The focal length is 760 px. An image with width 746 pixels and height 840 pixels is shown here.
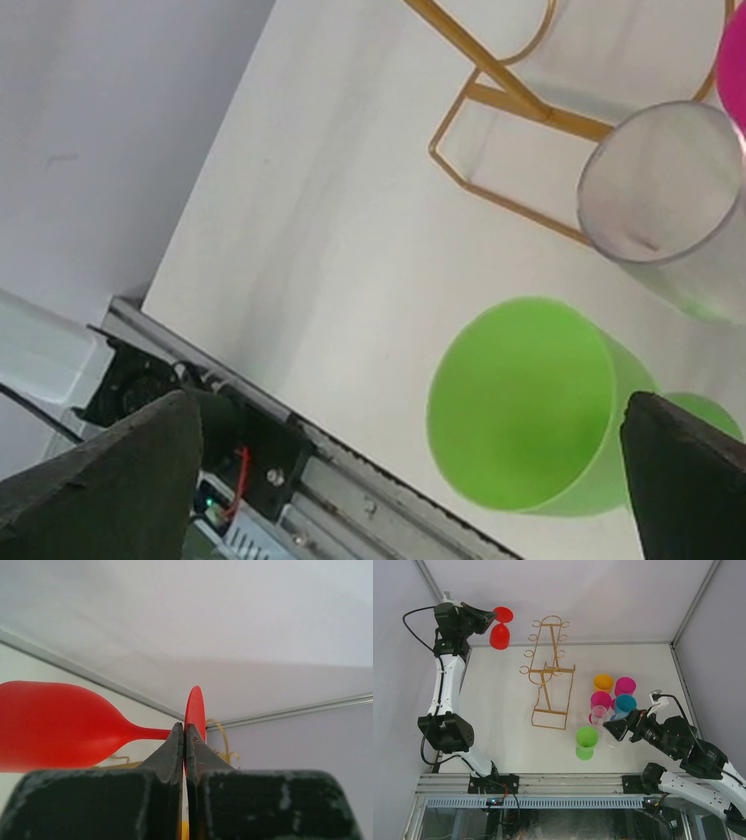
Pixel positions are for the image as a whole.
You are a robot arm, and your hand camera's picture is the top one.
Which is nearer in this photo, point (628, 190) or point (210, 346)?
point (628, 190)

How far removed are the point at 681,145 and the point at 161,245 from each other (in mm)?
757

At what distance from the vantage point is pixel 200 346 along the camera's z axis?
73.5 centimetres

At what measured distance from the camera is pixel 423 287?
56.1cm

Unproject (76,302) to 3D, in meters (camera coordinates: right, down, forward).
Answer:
(-0.329, 0.027, 0.861)

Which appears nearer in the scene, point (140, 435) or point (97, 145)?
point (140, 435)

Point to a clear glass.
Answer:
(690, 213)

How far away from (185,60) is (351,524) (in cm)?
56.6

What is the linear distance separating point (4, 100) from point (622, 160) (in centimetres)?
69.9

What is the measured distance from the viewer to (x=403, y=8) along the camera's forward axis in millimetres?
684

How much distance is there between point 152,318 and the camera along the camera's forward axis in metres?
0.814

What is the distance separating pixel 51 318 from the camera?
51.5cm

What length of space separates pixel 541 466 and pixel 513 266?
8.18 inches

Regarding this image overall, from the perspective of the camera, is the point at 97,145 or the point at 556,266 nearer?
the point at 556,266

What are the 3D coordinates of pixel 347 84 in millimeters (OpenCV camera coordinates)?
(-22, -178, 705)

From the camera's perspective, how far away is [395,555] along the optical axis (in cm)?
50.5

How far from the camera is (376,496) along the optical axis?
0.527 meters

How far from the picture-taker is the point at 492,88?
532mm
